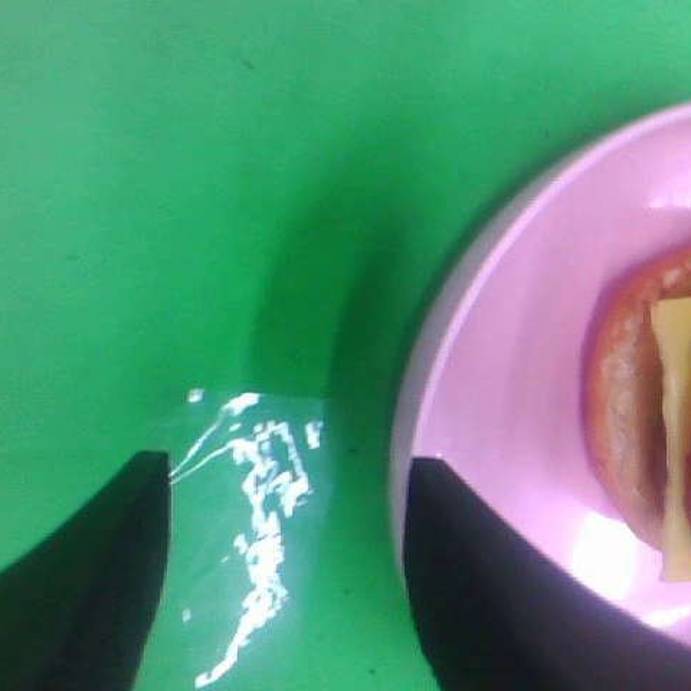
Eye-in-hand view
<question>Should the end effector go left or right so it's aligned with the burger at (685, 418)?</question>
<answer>right</answer>
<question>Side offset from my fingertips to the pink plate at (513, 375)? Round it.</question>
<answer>right: 0.06 m</answer>
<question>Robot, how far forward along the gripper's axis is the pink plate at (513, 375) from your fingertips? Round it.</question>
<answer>0.08 m</answer>
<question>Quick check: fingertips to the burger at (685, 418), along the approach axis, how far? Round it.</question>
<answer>0.05 m</answer>
